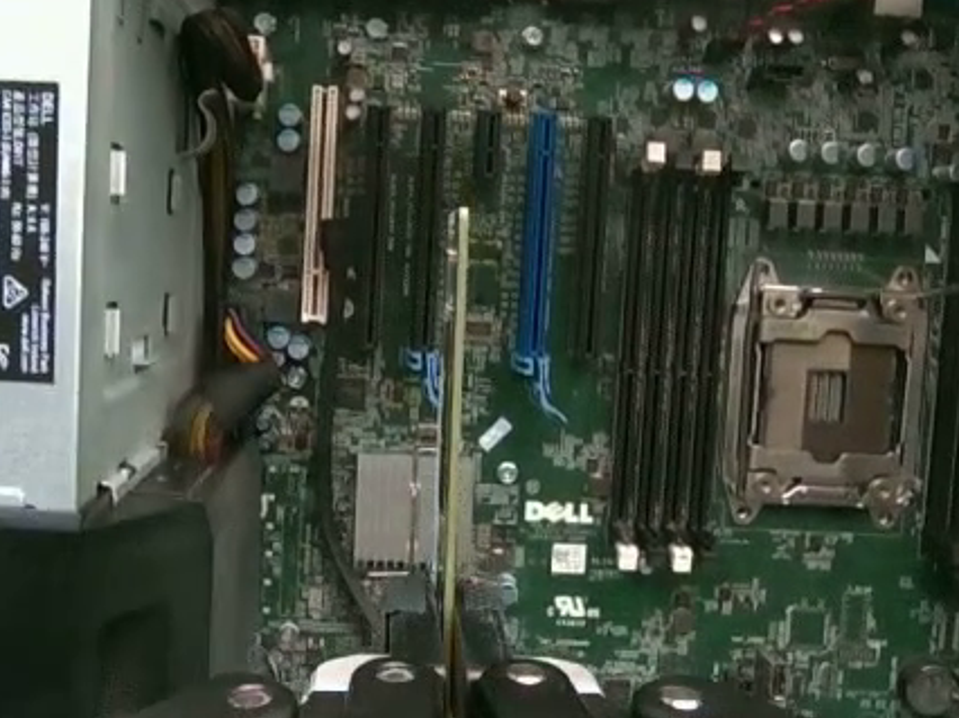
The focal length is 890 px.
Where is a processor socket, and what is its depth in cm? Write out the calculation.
Position in the image: (827, 361)
Edges: (820, 504), (830, 288)
Apparent span = √((830 - 820)² + (504 - 288)²) = 216 px
Actual span ≈ 8.3 cm
Depth = focal length × actual span / apparent span = 890 × 8.3 / 216 = 34.2 cm
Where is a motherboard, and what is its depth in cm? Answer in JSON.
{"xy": [746, 422], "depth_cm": 33.9}
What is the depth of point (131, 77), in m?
0.224
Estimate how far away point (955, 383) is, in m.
0.341
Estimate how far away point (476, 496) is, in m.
0.344
